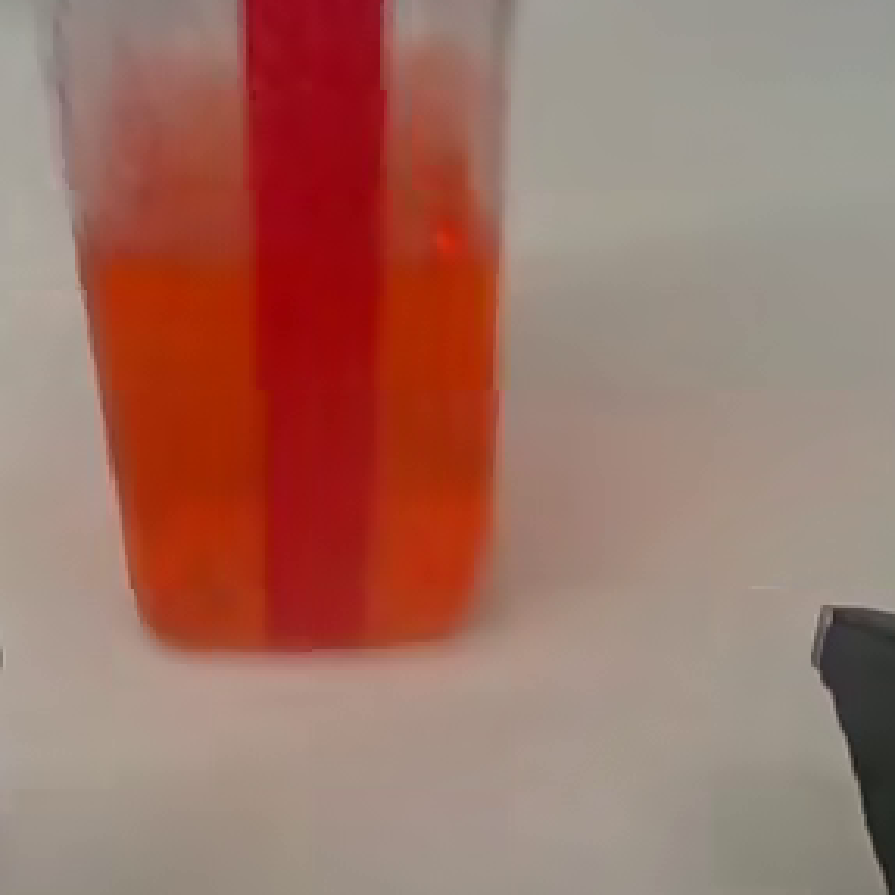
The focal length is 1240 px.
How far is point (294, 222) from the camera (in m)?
0.113
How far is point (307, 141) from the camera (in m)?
0.109
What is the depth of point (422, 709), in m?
0.135
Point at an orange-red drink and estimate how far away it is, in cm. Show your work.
Location: (304, 450)
Opposite edges: (76, 219), (497, 219)
Size in the image = 497 - 76 = 421 px
Physical size ~ 4.0 cm
Depth = focal length * physical size / size in the image = 1240 * 4.0 / 421 = 11.8 cm
